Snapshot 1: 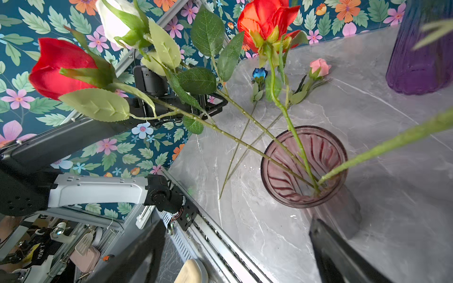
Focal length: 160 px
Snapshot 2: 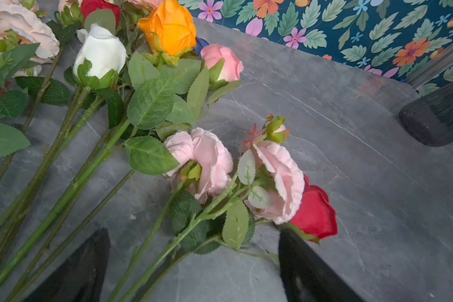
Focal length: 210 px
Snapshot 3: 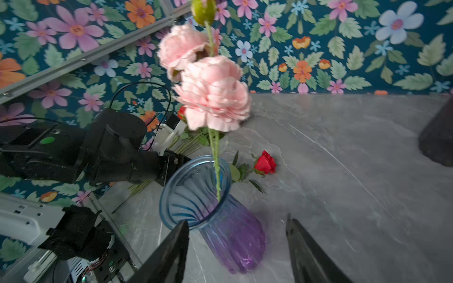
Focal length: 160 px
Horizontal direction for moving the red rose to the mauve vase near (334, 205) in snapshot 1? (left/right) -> Right.
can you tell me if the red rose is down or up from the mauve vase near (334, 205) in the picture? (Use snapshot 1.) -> Up.
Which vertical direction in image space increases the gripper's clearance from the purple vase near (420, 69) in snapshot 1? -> Down.
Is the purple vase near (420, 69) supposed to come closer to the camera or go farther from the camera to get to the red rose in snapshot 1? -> Closer.
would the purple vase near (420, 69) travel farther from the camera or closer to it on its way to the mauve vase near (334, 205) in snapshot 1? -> Closer.
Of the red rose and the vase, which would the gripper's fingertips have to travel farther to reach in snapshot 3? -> The red rose.
